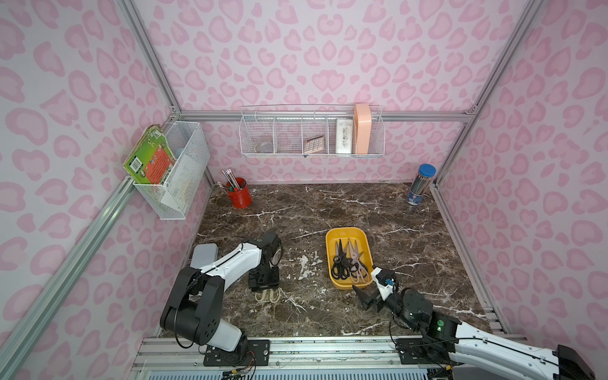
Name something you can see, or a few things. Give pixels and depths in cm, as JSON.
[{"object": "pink kitchen scissors", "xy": [358, 268], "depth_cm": 90.7}, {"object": "yellow storage box", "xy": [350, 258], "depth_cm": 93.6}, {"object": "all black scissors", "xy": [342, 263], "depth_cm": 91.6}, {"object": "round tape on shelf", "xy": [262, 147], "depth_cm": 94.5}, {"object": "small calculator on shelf", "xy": [314, 144], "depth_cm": 96.2}, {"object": "white card on shelf", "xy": [344, 127], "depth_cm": 93.2}]
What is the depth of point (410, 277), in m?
0.91
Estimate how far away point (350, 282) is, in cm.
88.1
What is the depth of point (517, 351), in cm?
51.2
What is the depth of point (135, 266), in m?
0.75
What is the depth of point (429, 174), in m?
1.00
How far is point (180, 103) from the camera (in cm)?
93.9
